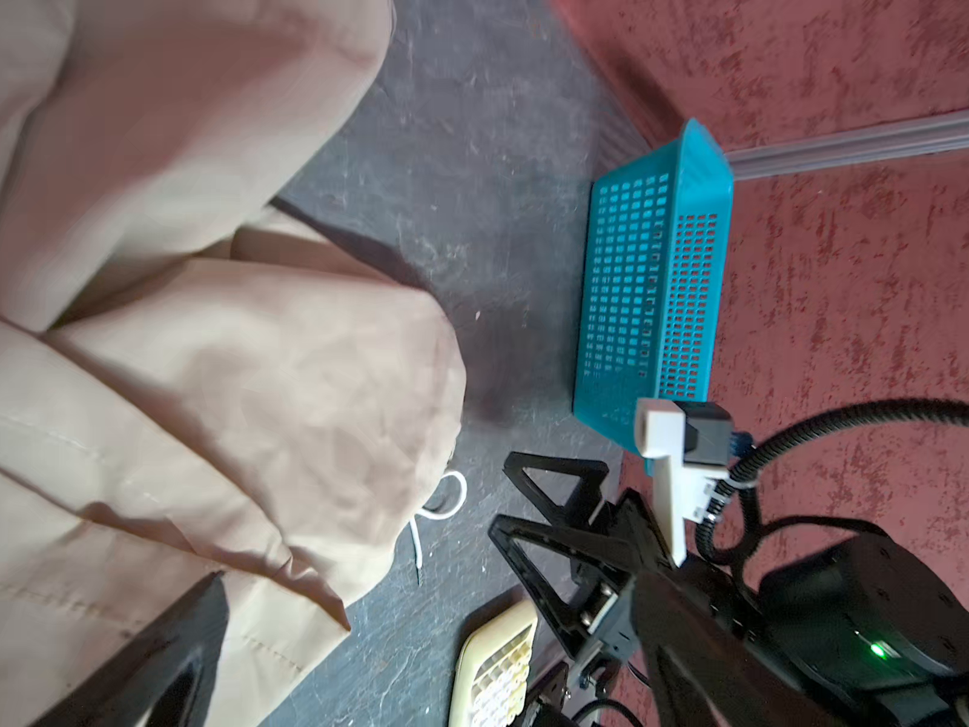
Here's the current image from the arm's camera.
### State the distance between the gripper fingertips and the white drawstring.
Estimated at 0.278 m.

